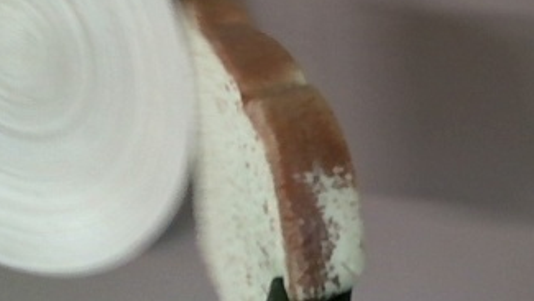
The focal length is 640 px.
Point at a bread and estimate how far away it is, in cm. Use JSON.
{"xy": [276, 196], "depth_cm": 13.9}
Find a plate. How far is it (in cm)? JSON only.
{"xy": [10, 78], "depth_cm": 39.2}
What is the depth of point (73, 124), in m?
0.38
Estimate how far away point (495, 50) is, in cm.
32.2
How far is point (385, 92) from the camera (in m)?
0.35
